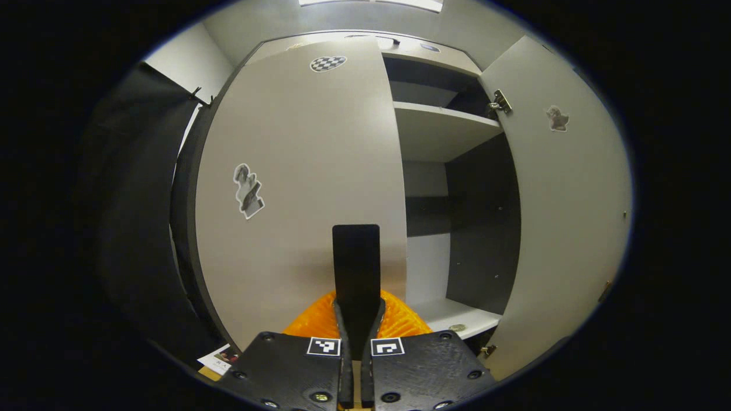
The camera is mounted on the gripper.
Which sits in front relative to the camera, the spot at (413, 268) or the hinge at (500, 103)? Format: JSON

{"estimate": "hinge at (500, 103)"}

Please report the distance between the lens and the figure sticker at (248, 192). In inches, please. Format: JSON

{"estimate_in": 6}

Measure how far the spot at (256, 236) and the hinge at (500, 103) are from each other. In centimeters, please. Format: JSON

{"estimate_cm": 43}

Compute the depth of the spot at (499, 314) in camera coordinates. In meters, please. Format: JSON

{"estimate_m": 0.25}

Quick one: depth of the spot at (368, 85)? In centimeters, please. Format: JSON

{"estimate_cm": 19}

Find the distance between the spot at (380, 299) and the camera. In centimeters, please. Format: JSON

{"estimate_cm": 12}

